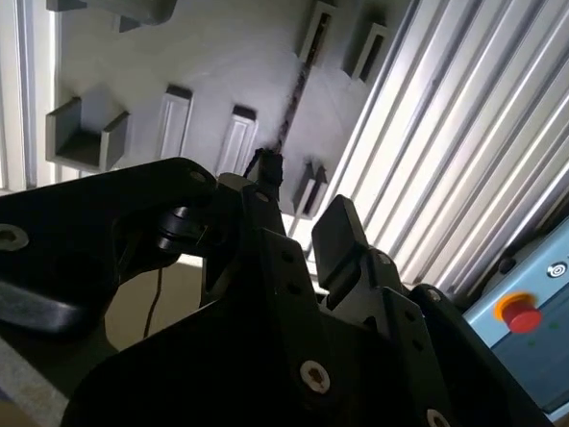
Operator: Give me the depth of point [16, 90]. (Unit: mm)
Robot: 266 millimetres.
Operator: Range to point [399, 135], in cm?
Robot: 29.4 centimetres.
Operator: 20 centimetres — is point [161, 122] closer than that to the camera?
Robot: No.
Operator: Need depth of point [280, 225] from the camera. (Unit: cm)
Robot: 10.8 centimetres.
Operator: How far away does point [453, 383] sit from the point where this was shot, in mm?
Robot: 94 millimetres.
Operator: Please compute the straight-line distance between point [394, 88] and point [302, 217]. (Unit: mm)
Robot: 117 millimetres.
